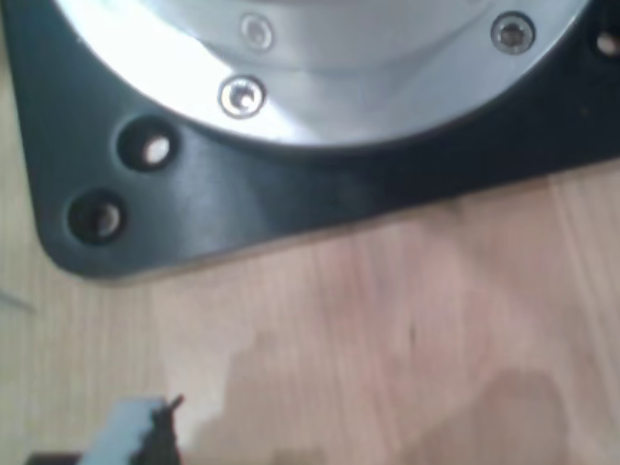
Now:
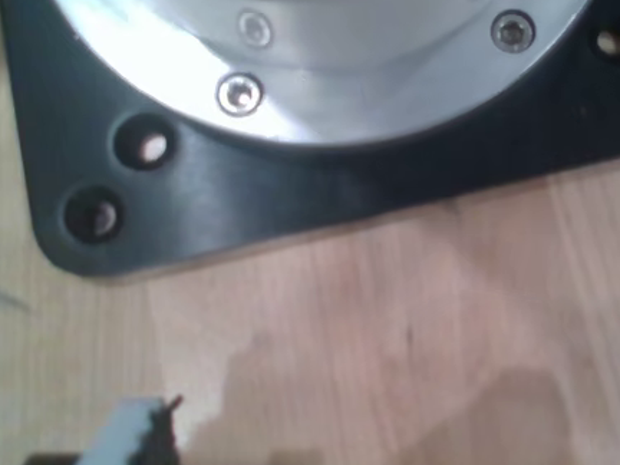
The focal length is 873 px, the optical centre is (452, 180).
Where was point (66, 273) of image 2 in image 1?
[70, 275]
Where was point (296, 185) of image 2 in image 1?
[298, 187]
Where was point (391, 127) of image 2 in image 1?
[392, 128]
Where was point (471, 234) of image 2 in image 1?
[472, 234]
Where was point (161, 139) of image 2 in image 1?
[164, 142]
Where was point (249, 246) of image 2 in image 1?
[251, 247]
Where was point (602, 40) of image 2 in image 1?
[601, 42]
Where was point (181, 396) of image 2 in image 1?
[182, 396]
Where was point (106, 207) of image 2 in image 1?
[110, 209]
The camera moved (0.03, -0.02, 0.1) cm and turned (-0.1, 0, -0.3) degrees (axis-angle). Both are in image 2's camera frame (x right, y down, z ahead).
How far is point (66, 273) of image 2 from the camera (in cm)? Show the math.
In image 1: (70, 275)
Lens distortion: small
Corrected for the turn = (70, 275) rotated by (0.1, 0, 0.3) degrees = (70, 271)
Parallax in x = 70 - 66 = 4 px, too small to triangulate
Depth: about 18.0 cm
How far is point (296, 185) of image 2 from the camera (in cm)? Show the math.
In image 1: (298, 187)
Lens distortion: small
Corrected for the turn = (298, 187) rotated by (0.1, 0, 0.3) degrees = (298, 185)
Parallax in x = 298 - 296 = 2 px, too small to triangulate
Depth: about 17.9 cm
